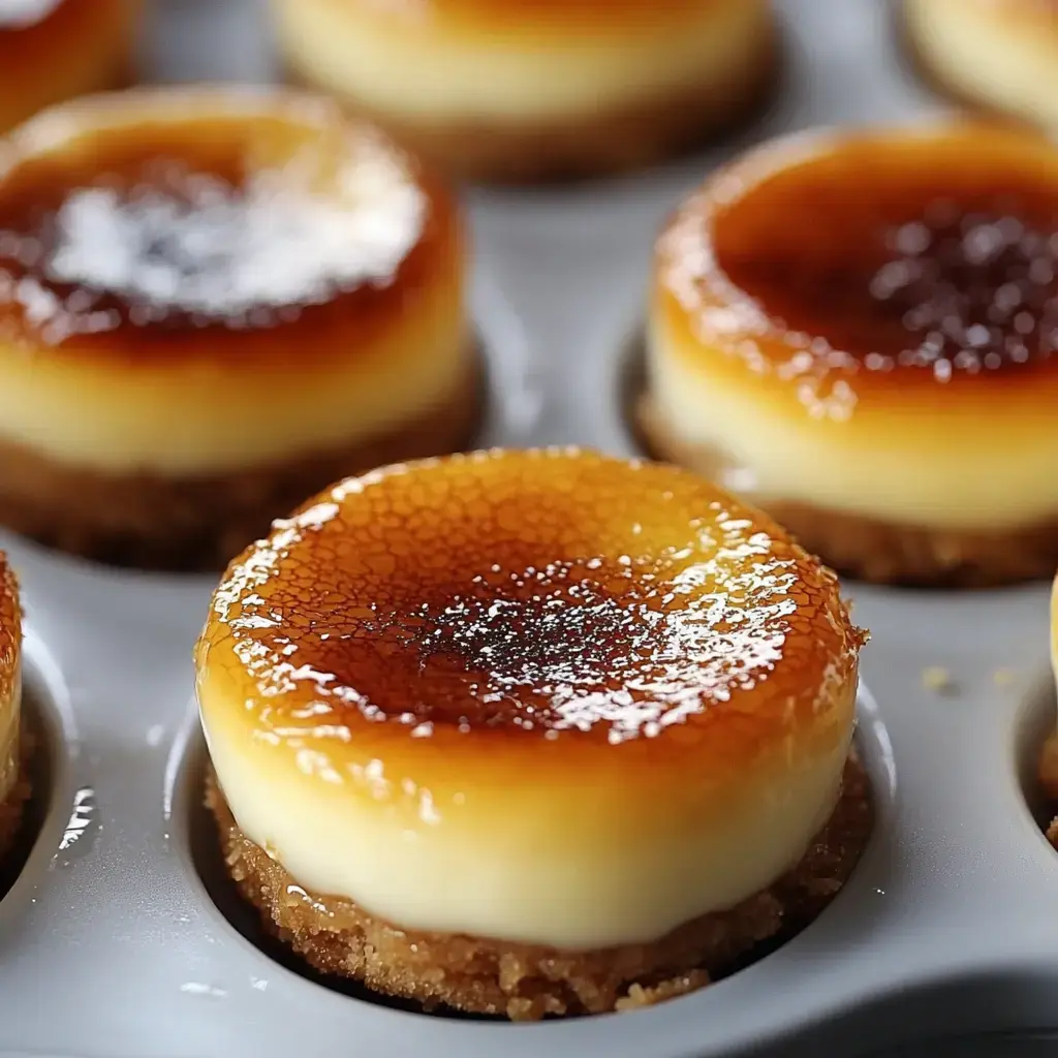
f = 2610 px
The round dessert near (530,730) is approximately 0.067 metres in width.
